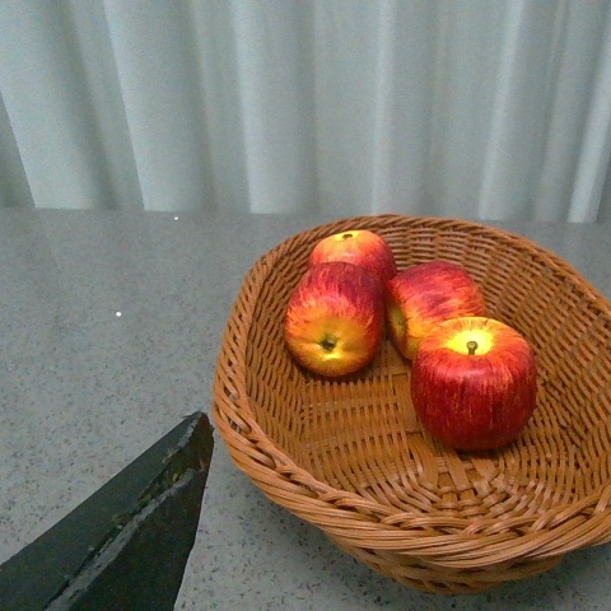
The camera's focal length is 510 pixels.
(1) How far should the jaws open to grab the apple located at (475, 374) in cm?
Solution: Around 6.4 centimetres
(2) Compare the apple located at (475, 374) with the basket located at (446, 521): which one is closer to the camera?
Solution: The basket
